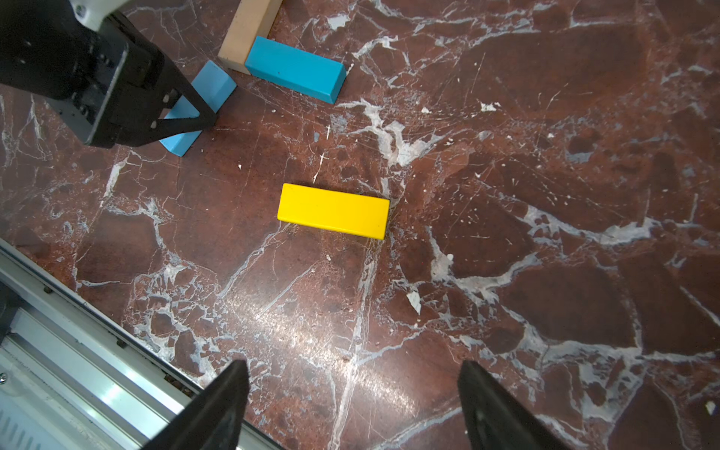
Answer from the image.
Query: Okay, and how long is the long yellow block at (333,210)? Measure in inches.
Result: At full length, the long yellow block at (333,210) measures close to 3.6 inches.
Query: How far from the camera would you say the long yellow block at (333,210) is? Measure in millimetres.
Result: Seen from the camera, the long yellow block at (333,210) lies at a depth of 207 millimetres.
